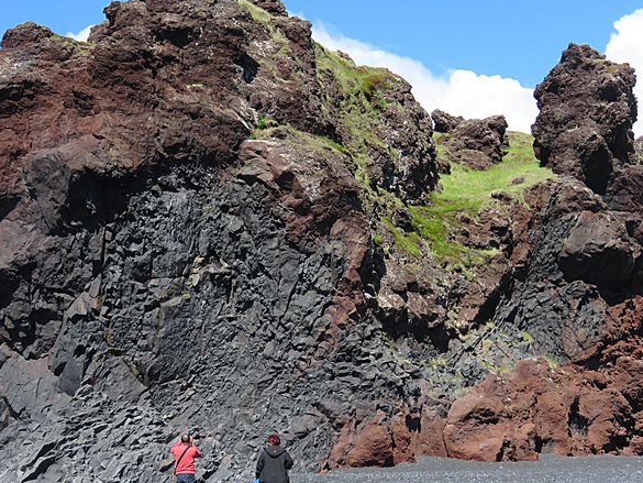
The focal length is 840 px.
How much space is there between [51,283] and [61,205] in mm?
3006

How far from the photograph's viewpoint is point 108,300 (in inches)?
1292

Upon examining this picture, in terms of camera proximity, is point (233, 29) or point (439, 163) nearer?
point (233, 29)

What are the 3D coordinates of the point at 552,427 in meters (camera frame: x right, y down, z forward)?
(9.48, 7.63, 34.47)

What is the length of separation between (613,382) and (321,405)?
13976 millimetres

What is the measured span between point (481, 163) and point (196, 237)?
24.9 metres

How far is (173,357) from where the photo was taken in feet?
105

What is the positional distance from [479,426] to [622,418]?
7.70 m

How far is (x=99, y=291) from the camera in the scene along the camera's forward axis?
32913mm

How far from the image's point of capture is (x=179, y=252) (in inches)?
1311

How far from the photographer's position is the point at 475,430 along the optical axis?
106ft

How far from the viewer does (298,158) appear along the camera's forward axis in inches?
1353

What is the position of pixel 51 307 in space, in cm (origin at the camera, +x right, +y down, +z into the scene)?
(-1025, 248, 3308)

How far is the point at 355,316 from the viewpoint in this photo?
107 feet

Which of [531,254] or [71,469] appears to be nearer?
[71,469]

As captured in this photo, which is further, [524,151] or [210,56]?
[524,151]

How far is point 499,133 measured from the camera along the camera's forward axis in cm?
5510

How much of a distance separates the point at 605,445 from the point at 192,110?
72.6 feet

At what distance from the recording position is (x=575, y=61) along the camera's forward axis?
2015 inches

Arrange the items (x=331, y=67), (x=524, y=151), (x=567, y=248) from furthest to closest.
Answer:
(x=524, y=151)
(x=331, y=67)
(x=567, y=248)

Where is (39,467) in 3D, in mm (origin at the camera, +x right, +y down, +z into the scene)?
(-8712, 6953, 27219)

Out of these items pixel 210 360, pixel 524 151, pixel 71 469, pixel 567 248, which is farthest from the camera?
pixel 524 151

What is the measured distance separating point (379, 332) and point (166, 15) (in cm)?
1667
